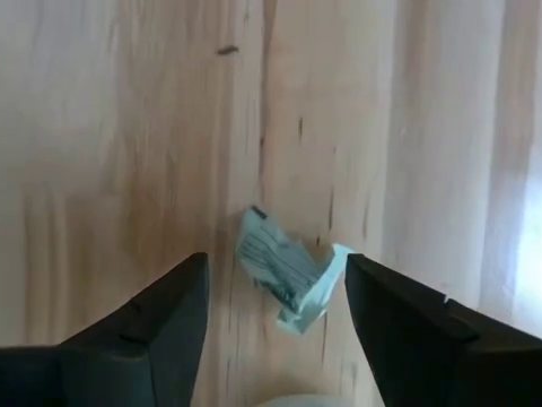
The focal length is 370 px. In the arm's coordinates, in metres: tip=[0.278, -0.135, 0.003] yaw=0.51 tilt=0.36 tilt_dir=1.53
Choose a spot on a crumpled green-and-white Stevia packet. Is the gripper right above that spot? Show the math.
Crumpled green-and-white Stevia packet: at (289, 275)
Spot straight below the gripper: (275, 260)
Offset right in the image ≈ 0.005 m
Offset up in the image ≈ -0.005 m
Image right, in the arm's axes = (cos(yaw), sin(yaw)) = (cos(0.51), sin(0.51)) = (0.873, 0.488)
Image up, in the arm's axes = (-sin(yaw), cos(yaw)) = (-0.488, 0.873)
Move = offset right × image right + offset up × image up = 0.005 × (0.873, 0.488) + (-0.005) × (-0.488, 0.873) = (0.007, -0.002) m
Goal = tip + move = (0.278, -0.135) + (0.007, -0.002) = (0.285, -0.137) m
Length of the move = √(0.007² + (-0.002)²) = 0.007 m
Lined up (within 0.02 m)? 0.007 < 0.02, so yes
